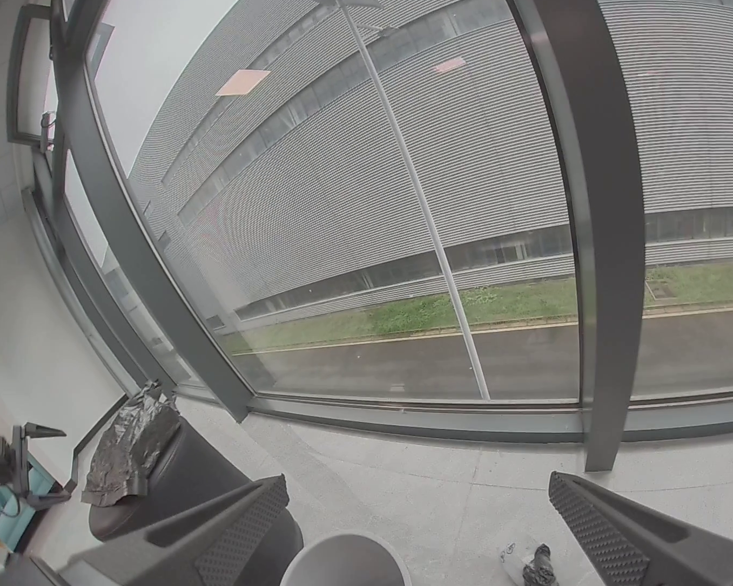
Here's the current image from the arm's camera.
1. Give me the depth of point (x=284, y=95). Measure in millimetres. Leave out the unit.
536
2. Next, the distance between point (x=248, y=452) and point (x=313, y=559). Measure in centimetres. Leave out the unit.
83.3
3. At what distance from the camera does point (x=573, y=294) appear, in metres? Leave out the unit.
0.443
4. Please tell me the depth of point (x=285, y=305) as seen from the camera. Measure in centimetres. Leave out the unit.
86.2
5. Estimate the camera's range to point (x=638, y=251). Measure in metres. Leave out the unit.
0.226
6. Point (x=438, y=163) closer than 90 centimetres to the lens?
yes
